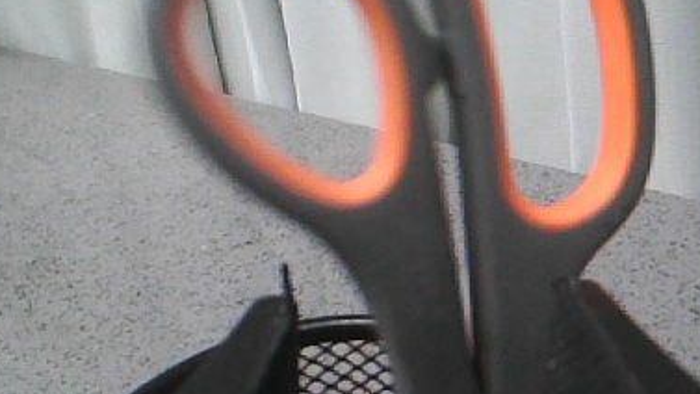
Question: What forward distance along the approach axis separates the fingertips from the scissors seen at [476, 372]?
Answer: 0.012 metres

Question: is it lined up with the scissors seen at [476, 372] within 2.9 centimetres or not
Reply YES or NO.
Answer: YES

